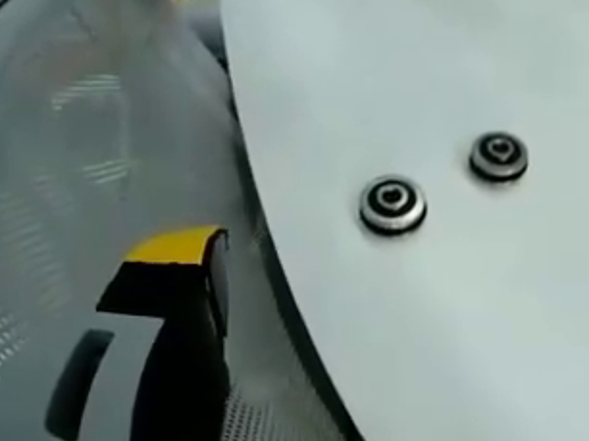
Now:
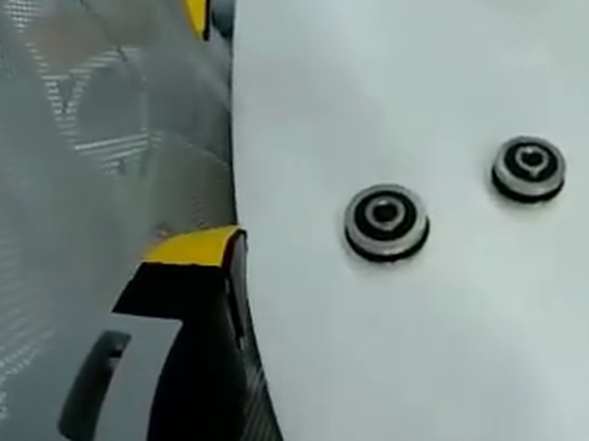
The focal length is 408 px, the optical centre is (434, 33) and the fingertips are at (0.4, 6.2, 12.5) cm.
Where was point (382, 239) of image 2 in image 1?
[390, 217]
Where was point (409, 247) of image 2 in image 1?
[412, 222]
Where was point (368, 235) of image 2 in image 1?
[379, 214]
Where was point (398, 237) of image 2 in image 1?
[403, 215]
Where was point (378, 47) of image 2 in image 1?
[352, 60]
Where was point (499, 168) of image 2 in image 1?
[475, 157]
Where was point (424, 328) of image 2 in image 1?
[432, 284]
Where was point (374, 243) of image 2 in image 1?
[384, 220]
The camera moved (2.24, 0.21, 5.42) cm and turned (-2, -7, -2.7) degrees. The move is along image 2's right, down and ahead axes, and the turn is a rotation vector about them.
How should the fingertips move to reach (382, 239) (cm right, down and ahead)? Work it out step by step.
In image 1: (390, 217)
Lens distortion: large, but it mostly cancels out here
Without the rotation = (390, 217) rotated by (2, 7, 2.7) degrees = (432, 198)
Disparity in x = 432 - 382 = 50 px
Pixels from centre = 432 - 434 = -2 px
Depth = (focal length * move right - pixels from centre * move ahead) / disparity = (408 * 2.24 - (-2) * 5.42) / 50 = (913.92 - (-10.84)) / 50 = 924.76 / 50 = 18.5 cm
Right of the camera ≈ -2.6 cm
Down from the camera ≈ 10.3 cm
Offset = (right, down, depth) - fingertips = (-2.6, 10.3, 18.5) - (0.4, 6.2, 12.5) = (-3.0, 4.1, 6.0) cm
Would closing now pinch that exact spot? no
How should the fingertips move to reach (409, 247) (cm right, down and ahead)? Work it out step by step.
In image 1: (412, 222)
Lens distortion: large, but it mostly cancels out here
Without the rotation = (412, 222) rotated by (2, 7, 2.7) degrees = (453, 205)
Disparity in x = 453 - 409 = 44 px
Pixels from centre = 453 - 434 = 19 px
Depth = (focal length * move right - pixels from centre * move ahead) / disparity = (408 * 2.24 - 19 * 5.42) / 44 = (913.92 - 102.98) / 44 = 810.94 / 44 = 18.4 cm
Right of the camera ≈ -1.3 cm
Down from the camera ≈ 10.7 cm
Offset = (right, down, depth) - fingertips = (-1.3, 10.7, 18.4) - (0.4, 6.2, 12.5) = (-1.7, 4.5, 5.9) cm
Would closing now pinch that exact spot? no
